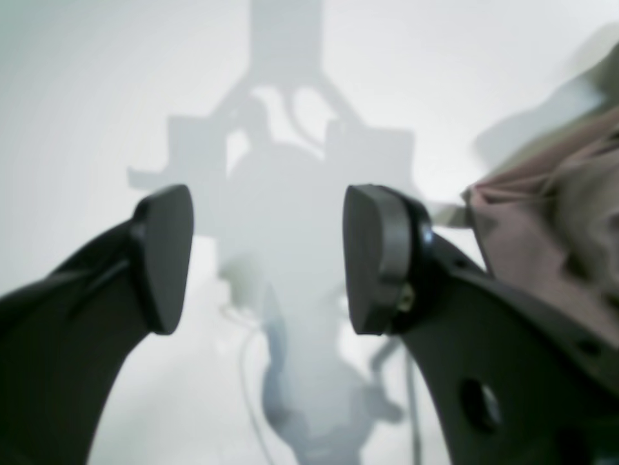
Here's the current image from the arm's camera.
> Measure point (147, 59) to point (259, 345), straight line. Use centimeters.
~18.4 cm
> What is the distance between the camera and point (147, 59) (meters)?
Maybe 0.198 m.
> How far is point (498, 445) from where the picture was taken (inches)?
2.5 in or so.
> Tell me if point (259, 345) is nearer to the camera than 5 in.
no
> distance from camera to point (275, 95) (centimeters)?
18.3 cm from the camera.
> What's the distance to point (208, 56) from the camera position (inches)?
Maybe 7.4 in.
